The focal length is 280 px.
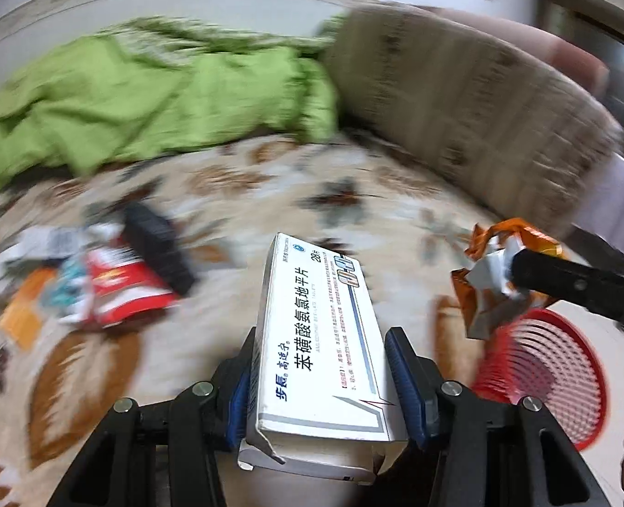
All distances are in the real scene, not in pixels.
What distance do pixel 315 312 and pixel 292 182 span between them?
1.336 feet

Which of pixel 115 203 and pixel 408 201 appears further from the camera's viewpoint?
pixel 408 201

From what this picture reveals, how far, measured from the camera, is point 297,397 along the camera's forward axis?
73 millimetres

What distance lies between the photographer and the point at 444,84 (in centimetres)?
48.6

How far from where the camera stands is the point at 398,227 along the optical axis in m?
0.404

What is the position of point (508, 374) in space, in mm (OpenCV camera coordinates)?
(193, 119, 212)

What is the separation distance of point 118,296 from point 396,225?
368 millimetres

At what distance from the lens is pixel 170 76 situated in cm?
50.4

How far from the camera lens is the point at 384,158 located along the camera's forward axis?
25.77 inches

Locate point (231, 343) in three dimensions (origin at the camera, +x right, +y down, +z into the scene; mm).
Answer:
(-70, 77, 229)

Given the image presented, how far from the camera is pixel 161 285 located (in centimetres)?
24.2

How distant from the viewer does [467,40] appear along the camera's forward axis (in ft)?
1.320

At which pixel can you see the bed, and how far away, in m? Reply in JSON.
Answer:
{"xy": [282, 184], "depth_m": 0.473}

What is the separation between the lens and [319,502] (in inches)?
5.57

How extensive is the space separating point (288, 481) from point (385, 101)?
2.458 ft

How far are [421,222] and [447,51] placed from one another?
407 mm

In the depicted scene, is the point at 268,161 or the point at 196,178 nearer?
the point at 196,178

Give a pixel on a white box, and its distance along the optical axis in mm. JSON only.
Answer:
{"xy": [319, 336], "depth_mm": 93}
